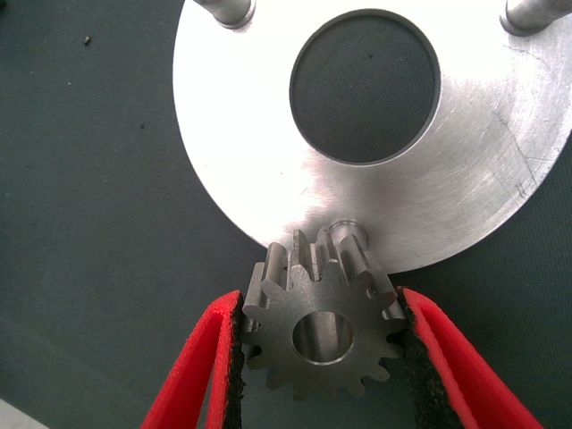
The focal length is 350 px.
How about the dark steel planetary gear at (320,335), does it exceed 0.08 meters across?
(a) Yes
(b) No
(b)
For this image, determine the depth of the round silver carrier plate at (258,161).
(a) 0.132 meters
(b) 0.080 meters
(a)
